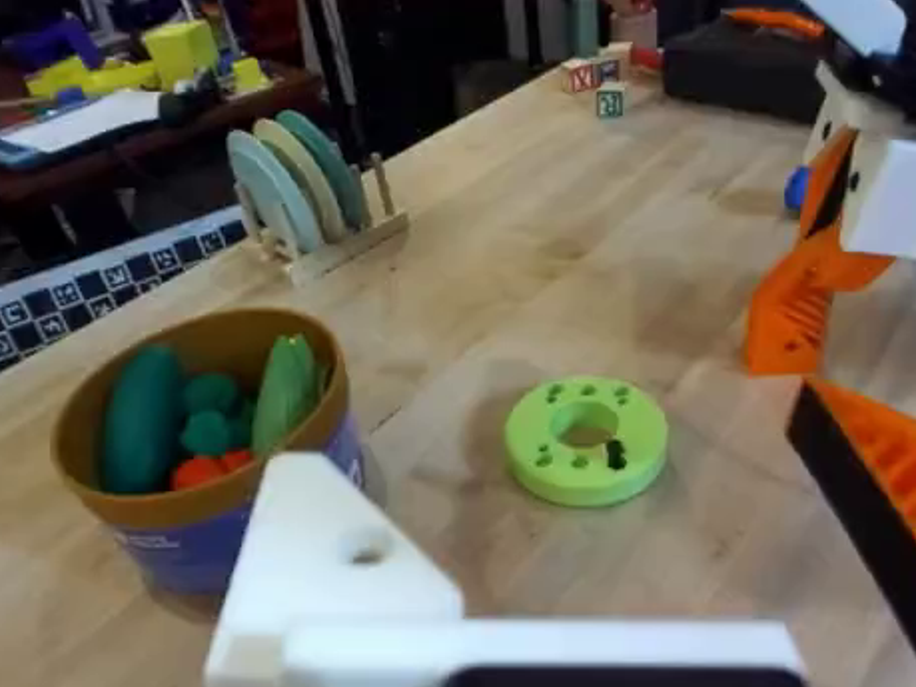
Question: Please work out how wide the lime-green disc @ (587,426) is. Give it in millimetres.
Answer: Approximately 85 mm.

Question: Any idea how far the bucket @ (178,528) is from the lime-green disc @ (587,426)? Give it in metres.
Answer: Approximately 0.226 m.

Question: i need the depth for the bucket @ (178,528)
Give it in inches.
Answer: Approximately 11.9 in.

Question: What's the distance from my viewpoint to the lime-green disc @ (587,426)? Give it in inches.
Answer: Approximately 16.5 in.

